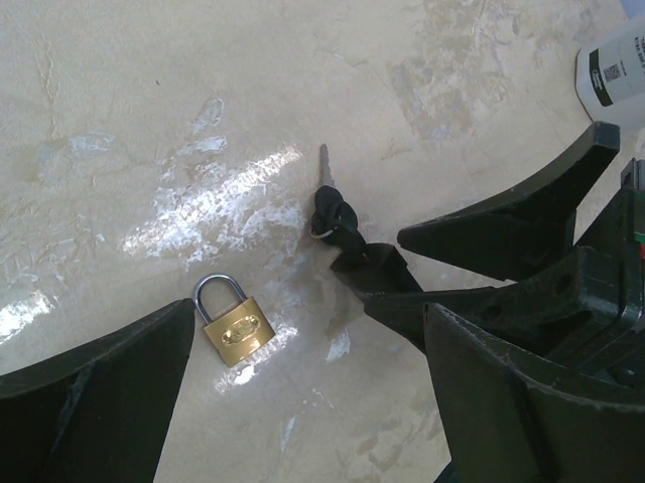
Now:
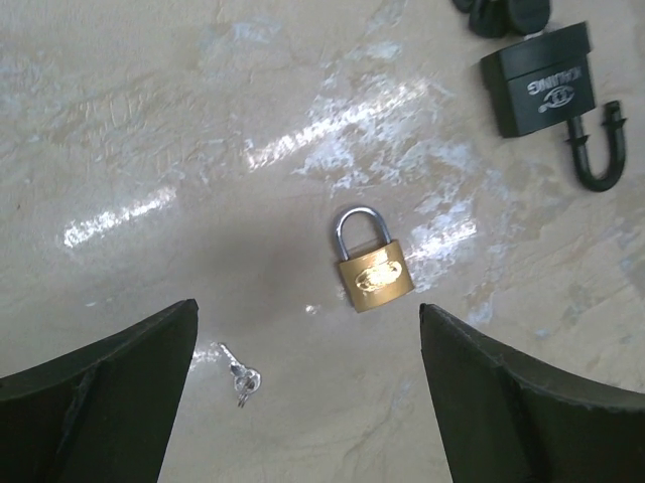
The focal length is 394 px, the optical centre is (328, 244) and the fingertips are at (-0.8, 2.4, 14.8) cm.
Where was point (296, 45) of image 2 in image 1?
[132, 149]
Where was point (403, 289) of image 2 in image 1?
[265, 337]
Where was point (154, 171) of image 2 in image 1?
[3, 278]
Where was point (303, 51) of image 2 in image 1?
[140, 153]
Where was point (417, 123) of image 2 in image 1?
[251, 197]
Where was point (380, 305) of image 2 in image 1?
[248, 356]
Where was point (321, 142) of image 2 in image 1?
[169, 225]
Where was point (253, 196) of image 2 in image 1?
[111, 284]
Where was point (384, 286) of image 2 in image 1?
[247, 339]
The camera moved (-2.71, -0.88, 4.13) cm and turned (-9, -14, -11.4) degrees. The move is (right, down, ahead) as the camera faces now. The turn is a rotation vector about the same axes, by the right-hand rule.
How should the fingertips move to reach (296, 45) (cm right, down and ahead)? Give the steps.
Same point in image 1: (132, 149)
Lens distortion: small, but there's too little parallax to triangulate reliably
Depth by eye ≈ 21.0 cm
Right of the camera = (x - centre x) × depth / focal length = (296 - 328) × 21.0 / 394 = -1.7 cm
Down from the camera = (y - centre y) × depth / focal length = (45 - 244) × 21.0 / 394 = -10.6 cm
From the fingertips = (right, down, depth) - fingertips = (-1.7, -10.6, 21.0) - (-0.8, 2.4, 14.8) = (-0.9, -13.0, 6.2) cm
Between the fingers? no
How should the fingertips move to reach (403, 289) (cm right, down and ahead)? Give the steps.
Same point in image 1: (265, 337)
Lens distortion: small
With the camera's turn undone = (265, 337) rotated by (9, 14, 11.4) degrees = (351, 269)
Parallax in x = 351 - 403 = -52 px
Pixels from centre = 351 - 328 = 23 px
Depth = (focal length × move right - pixels from centre × move ahead) / parallax = (394 × (-2.71) - 23 × 4.13) / (-52) = (-1067.74 - 94.99) / (-52) = -1162.73 / (-52) = 22.4 cm
Right of the camera = (x - centre x) × depth / focal length = (403 - 328) × 22.4 / 394 = 4.3 cm
Down from the camera = (y - centre y) × depth / focal length = (289 - 244) × 22.4 / 394 = 2.6 cm
From the fingertips = (right, down, depth) - fingertips = (4.3, 2.6, 22.4) - (-0.8, 2.4, 14.8) = (5.1, 0.2, 7.6) cm
Between the fingers? no
